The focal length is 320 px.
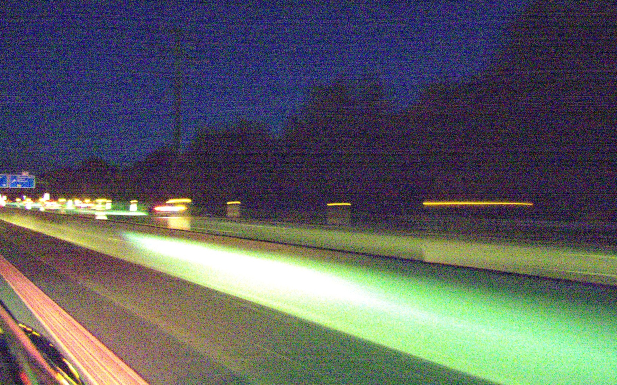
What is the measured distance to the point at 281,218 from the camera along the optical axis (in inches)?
1149

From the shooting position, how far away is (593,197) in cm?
1667

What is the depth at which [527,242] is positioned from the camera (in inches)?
506

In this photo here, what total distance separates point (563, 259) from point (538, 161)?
50.9 ft

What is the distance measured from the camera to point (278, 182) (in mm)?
36592

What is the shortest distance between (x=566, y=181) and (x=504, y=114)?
22.1 feet

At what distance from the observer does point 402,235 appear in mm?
15238

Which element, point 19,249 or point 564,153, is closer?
point 19,249

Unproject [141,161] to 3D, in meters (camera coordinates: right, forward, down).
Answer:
(-35.66, 70.43, -6.31)

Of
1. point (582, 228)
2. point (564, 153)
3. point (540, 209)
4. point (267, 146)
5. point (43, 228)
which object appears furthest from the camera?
point (267, 146)

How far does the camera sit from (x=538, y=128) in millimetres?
23967

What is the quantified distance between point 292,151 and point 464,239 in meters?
29.5

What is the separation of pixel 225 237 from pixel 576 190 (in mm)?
18650

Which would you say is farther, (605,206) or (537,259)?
(605,206)

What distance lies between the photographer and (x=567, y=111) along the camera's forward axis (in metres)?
20.9

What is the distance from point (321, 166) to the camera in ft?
113

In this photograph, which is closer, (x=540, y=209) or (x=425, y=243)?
(x=425, y=243)

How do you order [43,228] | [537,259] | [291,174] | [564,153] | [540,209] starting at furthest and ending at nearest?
1. [291,174]
2. [564,153]
3. [540,209]
4. [43,228]
5. [537,259]

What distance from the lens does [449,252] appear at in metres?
9.48

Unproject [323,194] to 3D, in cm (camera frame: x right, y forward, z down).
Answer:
(190, 3063, 34)

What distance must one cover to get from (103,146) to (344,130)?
2188cm

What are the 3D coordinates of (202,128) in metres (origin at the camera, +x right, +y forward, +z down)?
(-17.83, 56.50, -10.79)

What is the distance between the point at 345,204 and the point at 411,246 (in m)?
18.9
